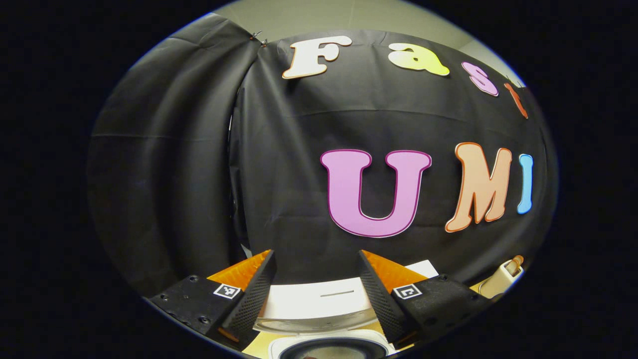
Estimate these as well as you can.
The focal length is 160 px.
<question>Say the depth of the surface at (280, 70). Use centimetres.</question>
<answer>48 cm</answer>
<question>Say the depth of the surface at (363, 118). Use centimetres.</question>
<answer>42 cm</answer>
<question>Say the depth of the surface at (274, 225). Use centimetres.</question>
<answer>45 cm</answer>
